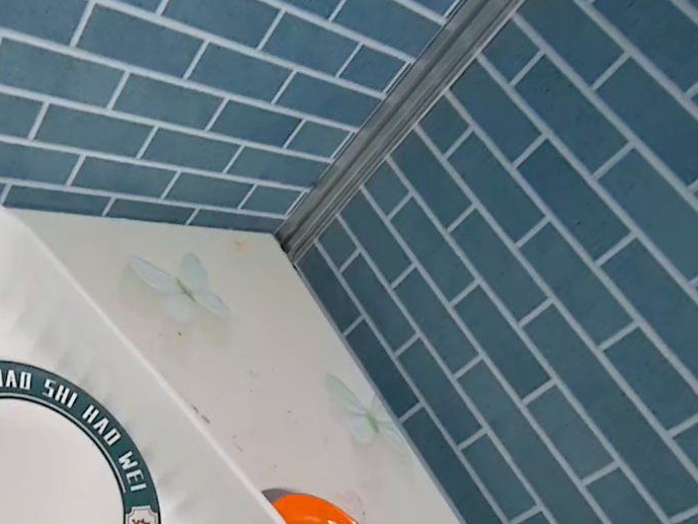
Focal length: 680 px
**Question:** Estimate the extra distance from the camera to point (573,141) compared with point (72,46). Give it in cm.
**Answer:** By about 27.1 centimeters.

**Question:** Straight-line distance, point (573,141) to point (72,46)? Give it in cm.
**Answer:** About 49.7 centimeters.

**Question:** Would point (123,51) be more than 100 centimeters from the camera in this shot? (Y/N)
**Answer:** N.

